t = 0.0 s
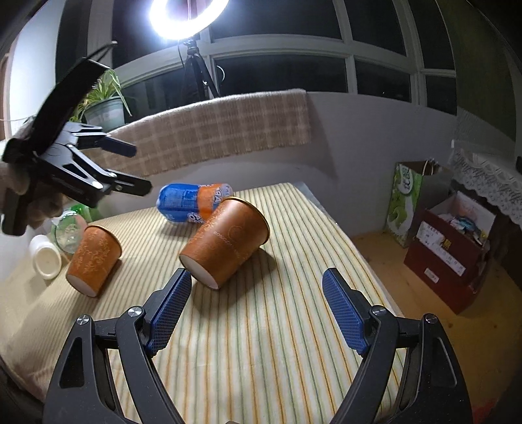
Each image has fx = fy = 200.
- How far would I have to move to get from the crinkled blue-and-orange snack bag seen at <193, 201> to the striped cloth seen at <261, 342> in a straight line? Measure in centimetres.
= 20.9
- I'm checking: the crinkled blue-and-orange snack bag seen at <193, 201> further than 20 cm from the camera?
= yes
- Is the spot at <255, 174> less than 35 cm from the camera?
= no
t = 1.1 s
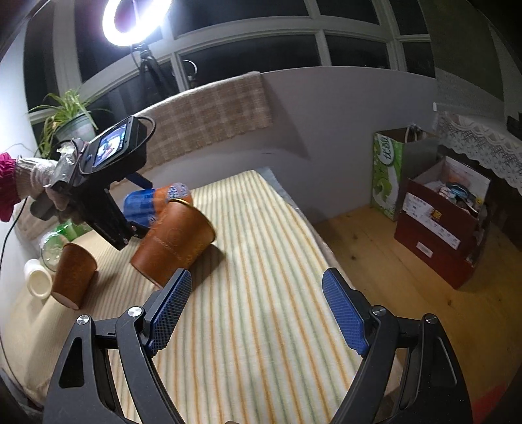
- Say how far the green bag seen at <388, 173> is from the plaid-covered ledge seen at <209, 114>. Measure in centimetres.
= 48.1
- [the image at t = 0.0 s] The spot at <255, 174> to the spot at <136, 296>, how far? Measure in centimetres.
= 35.0
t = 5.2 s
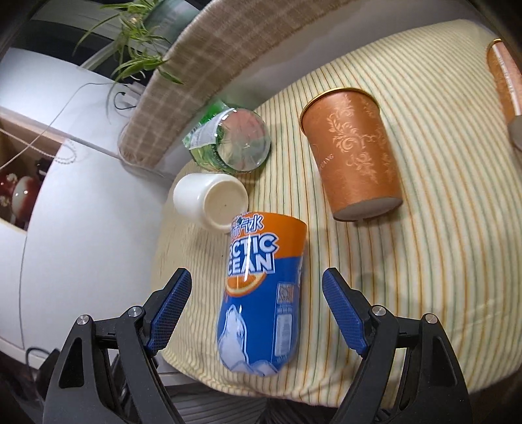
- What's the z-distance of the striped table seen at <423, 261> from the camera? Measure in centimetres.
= 10.2
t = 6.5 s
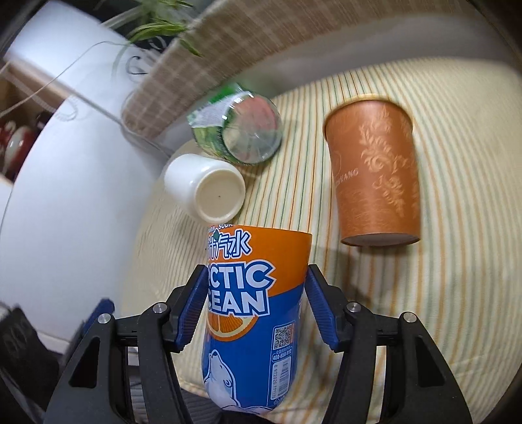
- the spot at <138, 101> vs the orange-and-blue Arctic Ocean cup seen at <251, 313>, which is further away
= spot at <138, 101>
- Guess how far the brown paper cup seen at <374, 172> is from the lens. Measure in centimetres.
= 8.9
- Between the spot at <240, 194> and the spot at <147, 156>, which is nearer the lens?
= spot at <240, 194>
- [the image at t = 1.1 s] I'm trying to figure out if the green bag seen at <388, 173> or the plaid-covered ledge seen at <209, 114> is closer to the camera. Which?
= plaid-covered ledge
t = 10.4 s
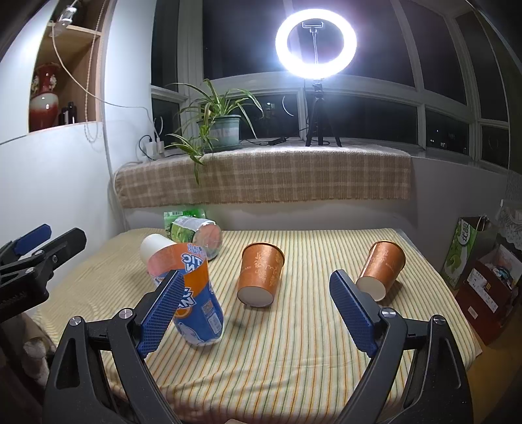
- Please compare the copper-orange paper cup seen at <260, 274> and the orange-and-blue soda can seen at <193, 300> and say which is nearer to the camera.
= orange-and-blue soda can
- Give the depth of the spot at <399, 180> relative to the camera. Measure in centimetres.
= 44.1
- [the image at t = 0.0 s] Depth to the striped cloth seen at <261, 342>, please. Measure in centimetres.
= 14.4
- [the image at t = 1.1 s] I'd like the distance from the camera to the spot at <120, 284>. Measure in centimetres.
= 21.6
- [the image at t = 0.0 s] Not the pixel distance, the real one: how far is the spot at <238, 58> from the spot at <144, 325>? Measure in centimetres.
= 127.4
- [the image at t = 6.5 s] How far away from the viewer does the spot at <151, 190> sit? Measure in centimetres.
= 52.1
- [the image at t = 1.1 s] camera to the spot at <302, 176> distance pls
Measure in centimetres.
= 49.9
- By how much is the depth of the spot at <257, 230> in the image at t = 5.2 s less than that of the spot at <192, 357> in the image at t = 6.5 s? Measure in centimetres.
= 4.0
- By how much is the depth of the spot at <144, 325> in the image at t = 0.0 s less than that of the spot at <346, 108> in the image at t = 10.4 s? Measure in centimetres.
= 99.0
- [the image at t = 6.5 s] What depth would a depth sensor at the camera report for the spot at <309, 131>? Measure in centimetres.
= 21.3
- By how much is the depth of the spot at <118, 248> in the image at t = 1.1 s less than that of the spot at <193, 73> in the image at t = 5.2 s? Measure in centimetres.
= 7.1
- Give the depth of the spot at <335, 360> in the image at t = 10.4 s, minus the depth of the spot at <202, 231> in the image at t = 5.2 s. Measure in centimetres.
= -14.1
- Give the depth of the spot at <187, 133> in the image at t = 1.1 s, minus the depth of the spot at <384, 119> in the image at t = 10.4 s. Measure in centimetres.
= -65.7
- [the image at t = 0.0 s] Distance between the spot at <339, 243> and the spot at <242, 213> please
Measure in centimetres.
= 12.7
